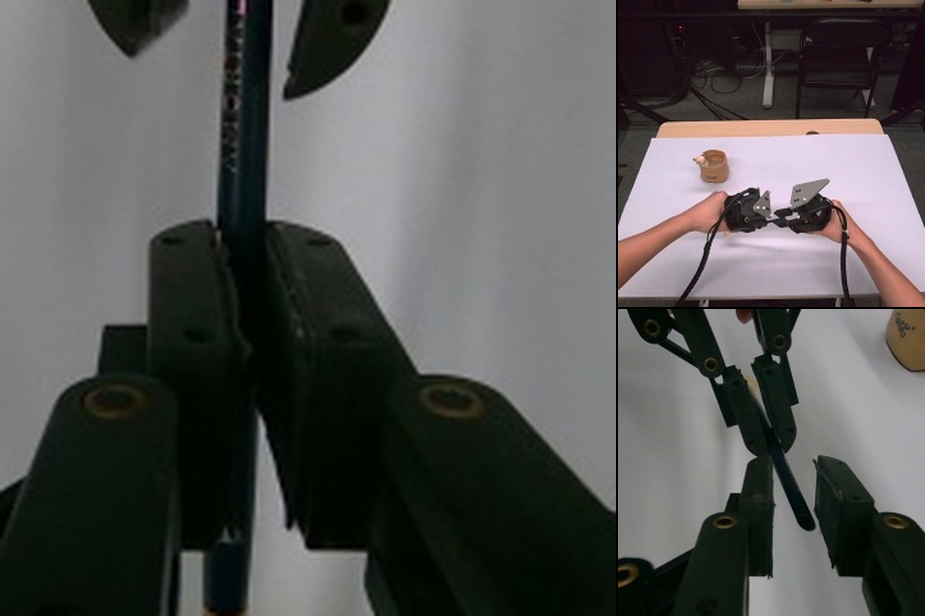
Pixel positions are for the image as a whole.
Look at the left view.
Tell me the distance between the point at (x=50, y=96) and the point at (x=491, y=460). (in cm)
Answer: 15.4
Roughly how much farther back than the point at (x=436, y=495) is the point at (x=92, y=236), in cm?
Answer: 11.6
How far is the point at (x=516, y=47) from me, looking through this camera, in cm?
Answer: 18.0
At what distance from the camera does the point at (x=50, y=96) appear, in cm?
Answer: 18.1
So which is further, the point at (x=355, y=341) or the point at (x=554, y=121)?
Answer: point at (x=554, y=121)
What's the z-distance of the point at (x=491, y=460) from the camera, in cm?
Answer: 6.7
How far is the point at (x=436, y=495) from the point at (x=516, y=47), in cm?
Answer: 14.3
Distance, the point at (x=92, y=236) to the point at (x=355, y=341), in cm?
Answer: 11.9
